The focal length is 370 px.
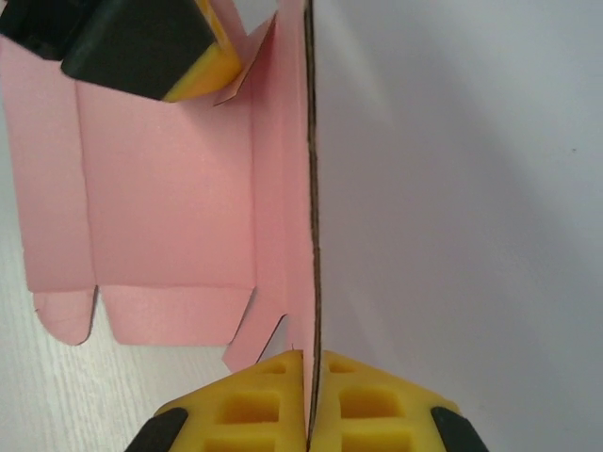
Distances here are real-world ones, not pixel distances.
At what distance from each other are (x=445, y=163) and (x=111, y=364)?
0.829 ft

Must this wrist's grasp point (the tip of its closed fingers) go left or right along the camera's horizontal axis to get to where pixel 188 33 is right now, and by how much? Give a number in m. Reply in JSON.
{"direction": "left", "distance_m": 0.043}

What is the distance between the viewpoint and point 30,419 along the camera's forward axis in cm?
20.0

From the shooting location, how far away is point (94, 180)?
219 millimetres

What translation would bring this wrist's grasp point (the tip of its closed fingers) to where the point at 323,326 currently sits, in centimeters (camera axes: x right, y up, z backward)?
(1.1, -2.6, -13.2)

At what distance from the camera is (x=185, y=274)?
22.2cm

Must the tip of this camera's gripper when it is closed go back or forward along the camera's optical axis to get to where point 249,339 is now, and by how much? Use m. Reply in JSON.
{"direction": "forward", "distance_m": 0.121}

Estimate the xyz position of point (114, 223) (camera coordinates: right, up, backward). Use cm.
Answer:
(-11.4, 0.1, -22.1)

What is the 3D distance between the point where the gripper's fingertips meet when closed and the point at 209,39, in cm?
12.3

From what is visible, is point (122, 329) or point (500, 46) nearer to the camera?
point (122, 329)

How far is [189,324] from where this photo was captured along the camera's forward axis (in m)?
0.219

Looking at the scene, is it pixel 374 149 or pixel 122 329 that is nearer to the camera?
pixel 122 329

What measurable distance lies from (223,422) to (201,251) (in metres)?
0.165

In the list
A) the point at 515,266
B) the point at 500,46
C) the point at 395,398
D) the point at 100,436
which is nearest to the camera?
the point at 395,398

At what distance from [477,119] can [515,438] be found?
0.214 metres

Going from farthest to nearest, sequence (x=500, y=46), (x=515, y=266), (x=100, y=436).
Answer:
(x=500, y=46) > (x=515, y=266) > (x=100, y=436)

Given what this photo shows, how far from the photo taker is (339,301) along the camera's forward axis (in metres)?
0.231

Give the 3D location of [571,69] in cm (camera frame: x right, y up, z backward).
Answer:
(21.6, 12.6, -29.4)

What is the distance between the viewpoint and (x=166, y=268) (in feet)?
0.728

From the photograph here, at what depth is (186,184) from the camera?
22.1 cm

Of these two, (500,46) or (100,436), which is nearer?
(100,436)

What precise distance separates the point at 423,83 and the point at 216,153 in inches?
6.84

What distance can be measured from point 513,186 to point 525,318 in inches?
3.61

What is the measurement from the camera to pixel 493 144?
10.64 inches

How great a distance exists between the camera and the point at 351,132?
0.270 meters

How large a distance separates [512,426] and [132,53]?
0.269 m

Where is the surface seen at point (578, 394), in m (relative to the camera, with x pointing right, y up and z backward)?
(0.164, -0.101, -0.218)
